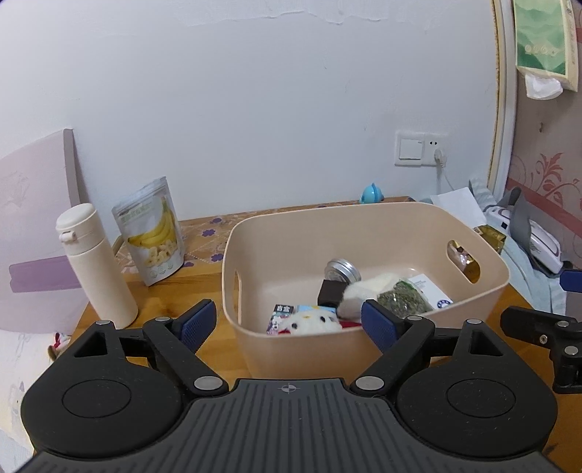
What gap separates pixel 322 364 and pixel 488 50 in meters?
0.923

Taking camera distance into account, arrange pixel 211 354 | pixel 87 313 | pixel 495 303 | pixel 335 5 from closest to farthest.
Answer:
1. pixel 495 303
2. pixel 211 354
3. pixel 87 313
4. pixel 335 5

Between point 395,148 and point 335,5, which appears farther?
point 395,148

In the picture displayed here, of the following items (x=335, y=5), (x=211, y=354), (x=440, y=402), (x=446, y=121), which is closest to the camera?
(x=440, y=402)

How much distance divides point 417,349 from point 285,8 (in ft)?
2.076

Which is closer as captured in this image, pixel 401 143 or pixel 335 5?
pixel 335 5

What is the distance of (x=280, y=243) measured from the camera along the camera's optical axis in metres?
0.373

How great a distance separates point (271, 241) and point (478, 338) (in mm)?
308

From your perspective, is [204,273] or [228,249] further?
[204,273]

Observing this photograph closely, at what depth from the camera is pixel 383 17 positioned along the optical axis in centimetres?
46.1

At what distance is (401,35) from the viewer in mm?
488

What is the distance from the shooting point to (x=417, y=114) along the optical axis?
597 mm

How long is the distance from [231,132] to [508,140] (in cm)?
81.2

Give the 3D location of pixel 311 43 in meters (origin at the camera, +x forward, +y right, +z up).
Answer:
(0.482, 0.046, 0.415)

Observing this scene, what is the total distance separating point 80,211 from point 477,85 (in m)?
0.952

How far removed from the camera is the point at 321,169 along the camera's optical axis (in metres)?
0.634

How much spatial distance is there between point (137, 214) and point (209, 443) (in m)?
0.415

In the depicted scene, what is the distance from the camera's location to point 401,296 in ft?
0.896

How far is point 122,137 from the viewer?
504 millimetres

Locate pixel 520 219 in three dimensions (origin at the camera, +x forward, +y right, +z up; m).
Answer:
(0.477, 0.543, 0.040)

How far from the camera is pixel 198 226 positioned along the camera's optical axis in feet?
1.965

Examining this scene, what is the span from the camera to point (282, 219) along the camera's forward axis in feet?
1.180

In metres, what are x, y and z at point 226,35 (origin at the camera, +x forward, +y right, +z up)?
(0.445, -0.132, 0.417)
